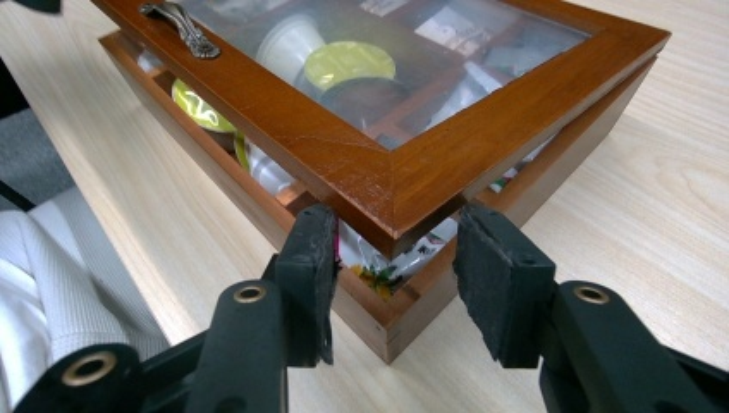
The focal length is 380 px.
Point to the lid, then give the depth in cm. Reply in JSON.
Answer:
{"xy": [480, 129], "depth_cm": 11.6}

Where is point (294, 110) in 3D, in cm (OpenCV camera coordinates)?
(-2.3, -3.1, 12.3)

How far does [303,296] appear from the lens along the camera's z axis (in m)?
0.070

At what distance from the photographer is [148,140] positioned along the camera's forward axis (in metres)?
0.251

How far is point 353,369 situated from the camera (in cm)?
15.7

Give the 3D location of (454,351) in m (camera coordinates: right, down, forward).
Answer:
(0.039, 0.062, 0.160)

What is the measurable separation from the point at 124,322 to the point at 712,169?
37.6 centimetres

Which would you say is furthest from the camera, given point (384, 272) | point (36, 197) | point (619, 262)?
point (36, 197)

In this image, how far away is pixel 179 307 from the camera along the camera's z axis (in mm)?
179

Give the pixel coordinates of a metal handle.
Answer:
(176,26)

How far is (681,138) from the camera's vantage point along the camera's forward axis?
0.728 feet

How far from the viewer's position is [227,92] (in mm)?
135

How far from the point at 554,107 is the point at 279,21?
17.3 centimetres

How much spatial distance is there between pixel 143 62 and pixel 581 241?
261mm

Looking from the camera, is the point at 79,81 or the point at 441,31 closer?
the point at 441,31

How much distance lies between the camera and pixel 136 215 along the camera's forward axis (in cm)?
21.4

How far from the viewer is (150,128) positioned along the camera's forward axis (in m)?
0.258

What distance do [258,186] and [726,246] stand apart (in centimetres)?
22.1

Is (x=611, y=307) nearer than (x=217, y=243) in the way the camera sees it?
Yes
